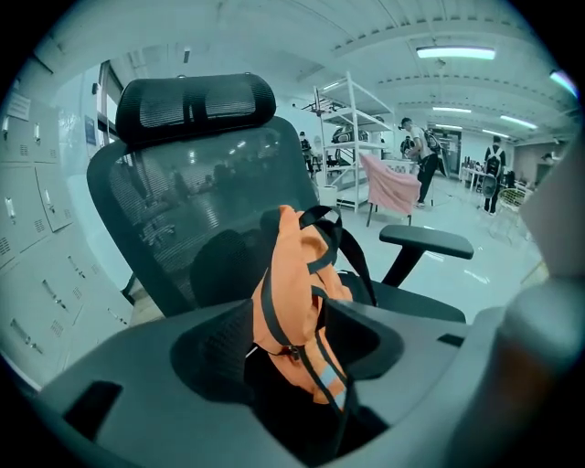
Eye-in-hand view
- nearer item, the surface at <381, 270> vs the surface at <362, 195>: The surface at <381, 270>
- less depth (the surface at <324, 193> vs the surface at <172, 307>): The surface at <172, 307>
- deeper of the surface at <222, 153> and the surface at <181, 179>: The surface at <222, 153>
